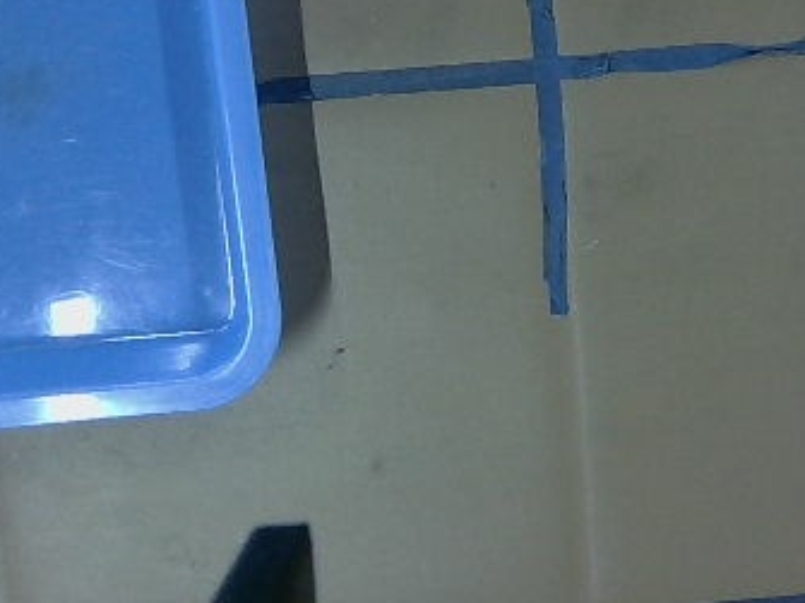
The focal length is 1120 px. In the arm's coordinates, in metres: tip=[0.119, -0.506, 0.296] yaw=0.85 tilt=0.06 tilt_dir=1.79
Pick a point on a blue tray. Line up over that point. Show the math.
Blue tray: at (34, 224)
Going straight down, the gripper lands at: (573, 249)
Offset right in the picture ≈ -0.216 m
Offset up in the picture ≈ 0.017 m
Picture right, in the arm's axes = (cos(yaw), sin(yaw)) = (cos(0.85), sin(0.85)) = (0.660, 0.751)
Picture up, in the arm's axes = (-sin(yaw), cos(yaw)) = (-0.751, 0.660)
Move = offset right * picture right + offset up * picture up = -0.216 * (0.660, 0.751) + 0.017 * (-0.751, 0.660) = (-0.155, -0.151) m
New position = tip + move = (0.119, -0.506) + (-0.155, -0.151) = (-0.036, -0.657) m
Length of the move = sqrt((-0.155)^2 + (-0.151)^2) = 0.216 m
Lined up before the move (within 0.02 m)? 0.216 >= 0.02, so no
